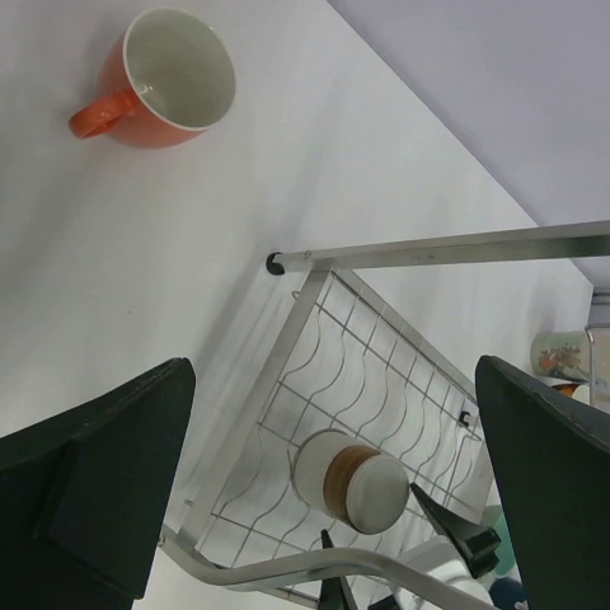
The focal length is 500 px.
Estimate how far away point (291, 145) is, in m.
0.518
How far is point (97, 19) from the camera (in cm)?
39.4
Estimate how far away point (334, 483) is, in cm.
41.8
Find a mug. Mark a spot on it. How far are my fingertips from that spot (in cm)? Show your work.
Where the fingertips would meet: at (332, 369), depth: about 14.9 cm
Mug: at (165, 88), depth: about 40.3 cm
Ahead = object depth - fingertip depth = 40.3 - 14.9 = 25.4 cm
Right of the fingertips: about -13.5 cm
Down from the fingertips: about -19.7 cm
Straight-line distance = sqrt(ahead^2 + right^2 + down^2) = sqrt(25.4^2 + (-13.5)^2 + (-19.7)^2) = 34.9 cm
